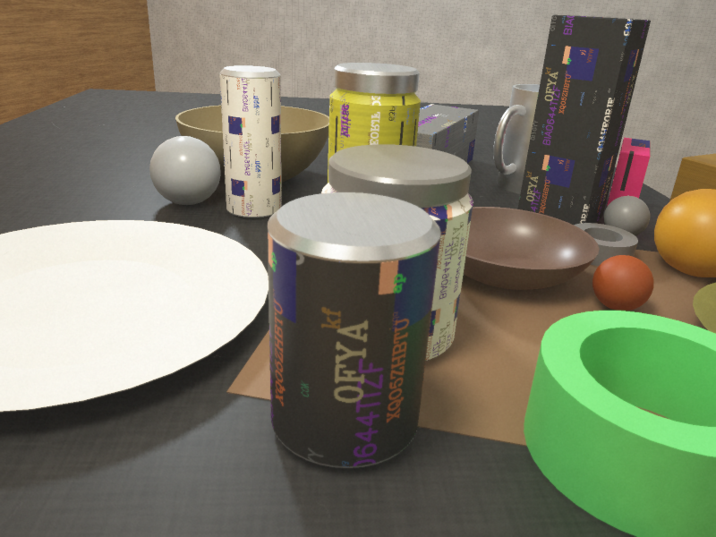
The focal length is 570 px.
Which is nearer to the camera, would you say: the surface at (x=432, y=507) or the ball seen at (x=184, y=170)? Tell me briefly.
The surface at (x=432, y=507), by the look of it.
Roughly how much farther back than the surface at (x=708, y=454) is the box seen at (x=630, y=168)? Tell me briefly.
About 365 mm further away.
Please tell me the depth of the surface at (x=644, y=235) as seen from the camera. Tell me briefly.
It's 557 mm away.
